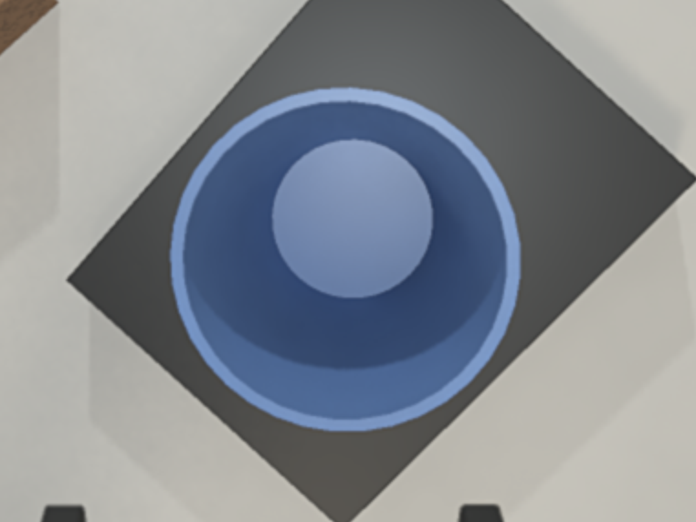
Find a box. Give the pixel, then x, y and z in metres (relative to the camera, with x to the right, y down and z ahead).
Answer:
(477, 83), at (0.042, -0.058, 0.299)

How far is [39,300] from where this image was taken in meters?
0.346

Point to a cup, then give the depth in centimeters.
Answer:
(346, 260), 30.6 centimeters

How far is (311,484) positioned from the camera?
0.325 meters

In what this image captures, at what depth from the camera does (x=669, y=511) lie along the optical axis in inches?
13.87

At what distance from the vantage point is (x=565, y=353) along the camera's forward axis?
343 millimetres

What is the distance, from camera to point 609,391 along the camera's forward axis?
34.5 cm

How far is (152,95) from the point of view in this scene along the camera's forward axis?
331 millimetres

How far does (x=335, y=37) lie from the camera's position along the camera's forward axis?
0.976 ft

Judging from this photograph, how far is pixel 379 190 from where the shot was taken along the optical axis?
0.302 m
